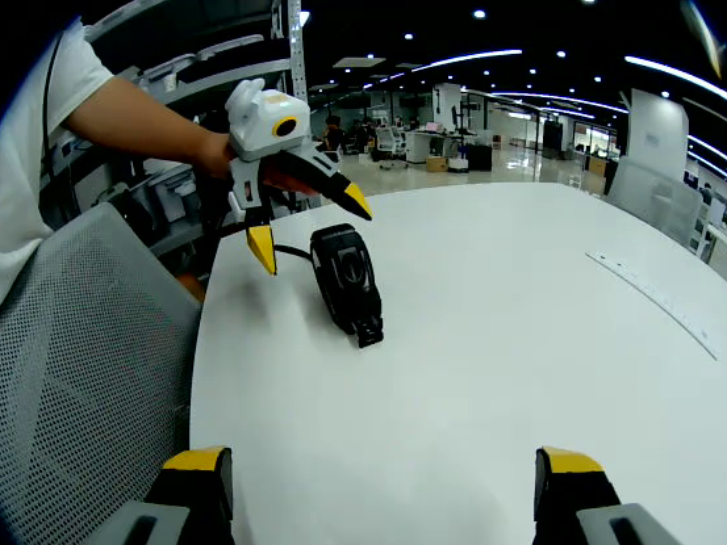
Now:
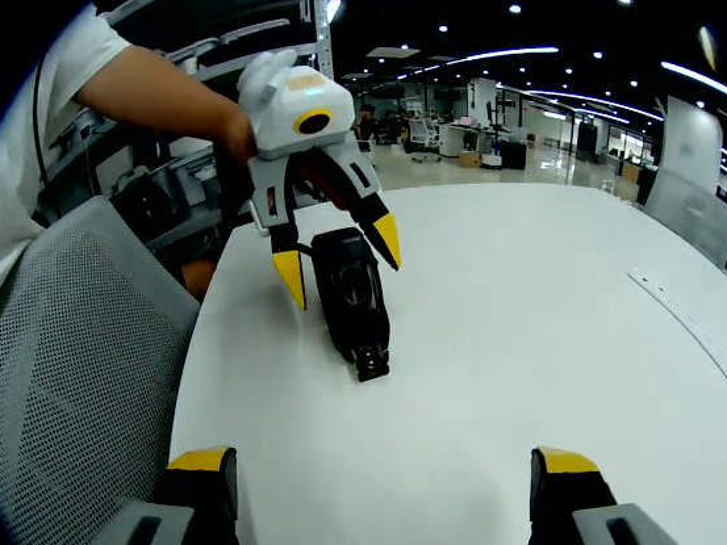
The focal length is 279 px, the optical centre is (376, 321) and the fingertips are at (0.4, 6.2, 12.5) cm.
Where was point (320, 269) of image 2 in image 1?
[321, 259]
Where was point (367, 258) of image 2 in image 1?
[360, 245]
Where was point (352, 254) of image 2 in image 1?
[348, 242]
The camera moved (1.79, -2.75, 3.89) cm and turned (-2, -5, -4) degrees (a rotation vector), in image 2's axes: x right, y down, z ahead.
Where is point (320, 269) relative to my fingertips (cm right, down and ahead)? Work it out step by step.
In image 1: (321, 259)
Lens distortion: small
With the camera's turn undone = (321, 259) rotated by (2, 5, 4) degrees = (350, 247)
Disparity in x = 350 - 320 = 30 px
Pixels from centre = 350 - 376 = -26 px
Depth = (focal length · move right - pixels from centre · move ahead) / disparity = (279 · 1.79 - (-26) · 3.89) / 30 = (499.41 - (-101.14)) / 30 = 600.55 / 30 = 20.0 cm
Right of the camera = (x - centre x) · depth / focal length = (320 - 376) · 20.0 / 279 = -4.0 cm
Down from the camera = (y - centre y) · depth / focal length = (269 - 321) · 20.0 / 279 = -3.7 cm
Offset = (right, down, depth) - fingertips = (-4.0, -3.7, 20.0) - (0.4, 6.2, 12.5) = (-4.4, -9.9, 7.5) cm
Would the fingertips close on that exact spot? no
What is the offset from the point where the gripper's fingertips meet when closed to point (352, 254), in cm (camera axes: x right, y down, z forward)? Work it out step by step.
In image 1: (348, 242)
Lens distortion: small
With the camera's turn undone = (348, 242) rotated by (2, 5, 4) degrees = (378, 231)
Disparity in x = 378 - 352 = 26 px
Pixels from centre = 378 - 376 = 2 px
Depth = (focal length · move right - pixels from centre · move ahead) / disparity = (279 · 1.79 - 2 · 3.89) / 26 = (499.41 - 7.78) / 26 = 491.63 / 26 = 18.9 cm
Right of the camera ≈ -1.6 cm
Down from the camera ≈ -4.7 cm
Offset = (right, down, depth) - fingertips = (-1.6, -4.7, 18.9) - (0.4, 6.2, 12.5) = (-2.0, -10.9, 6.4) cm
Would the fingertips close on that exact spot? no
